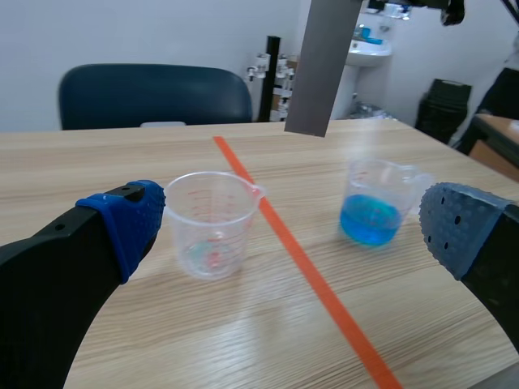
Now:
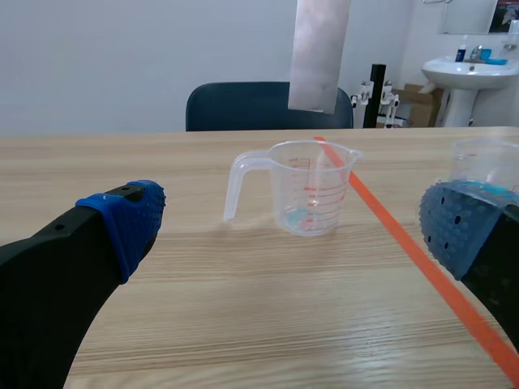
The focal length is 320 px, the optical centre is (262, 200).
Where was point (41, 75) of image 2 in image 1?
out of view
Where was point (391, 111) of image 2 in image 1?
[286, 84]
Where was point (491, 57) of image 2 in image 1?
[370, 36]
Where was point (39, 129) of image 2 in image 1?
out of view
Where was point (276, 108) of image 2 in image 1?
[170, 95]
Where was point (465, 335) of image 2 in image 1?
[363, 375]
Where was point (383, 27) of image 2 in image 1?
out of view
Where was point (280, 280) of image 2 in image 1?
[188, 344]
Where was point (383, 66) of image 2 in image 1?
[278, 39]
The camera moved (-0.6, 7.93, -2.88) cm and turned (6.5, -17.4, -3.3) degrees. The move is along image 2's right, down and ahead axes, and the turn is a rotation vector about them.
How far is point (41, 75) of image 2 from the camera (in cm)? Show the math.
Match in image 1: out of view, so can't triangulate
Depth ≈ 108.7 cm
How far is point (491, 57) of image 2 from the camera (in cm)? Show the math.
Match in image 1: (370, 36)
Lens distortion: small
Corrected for the turn = (370, 36) rotated by (-6.5, 17.4, 3.3) degrees = (495, 66)
Shift in y = 66 - 57 = 9 px, too small to triangulate
Depth ≈ 238.4 cm
